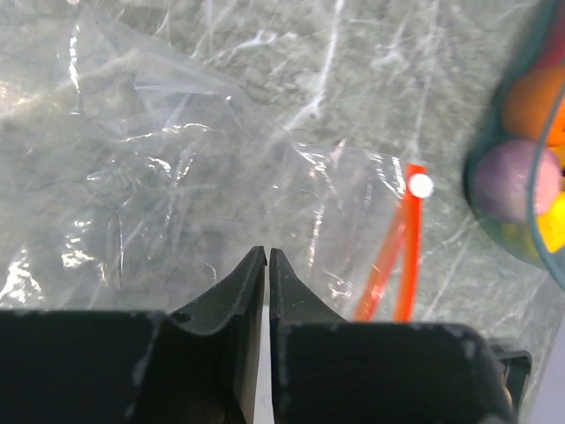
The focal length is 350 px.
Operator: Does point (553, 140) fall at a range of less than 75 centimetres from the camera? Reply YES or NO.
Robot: YES.
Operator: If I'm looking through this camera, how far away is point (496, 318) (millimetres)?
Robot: 451 millimetres.
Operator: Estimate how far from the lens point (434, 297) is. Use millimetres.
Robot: 361 millimetres.
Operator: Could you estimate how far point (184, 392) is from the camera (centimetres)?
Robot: 4.2 centimetres.
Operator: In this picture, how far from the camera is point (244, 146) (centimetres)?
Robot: 21.4 centimetres.
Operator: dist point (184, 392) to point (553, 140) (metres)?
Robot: 0.396 metres.
